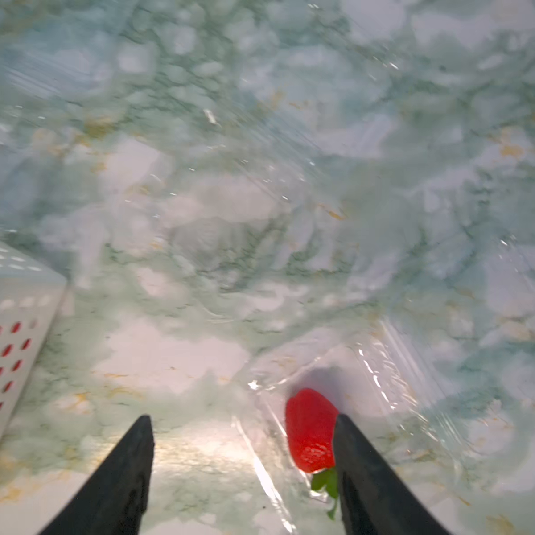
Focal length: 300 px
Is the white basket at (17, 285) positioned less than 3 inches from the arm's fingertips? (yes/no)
no
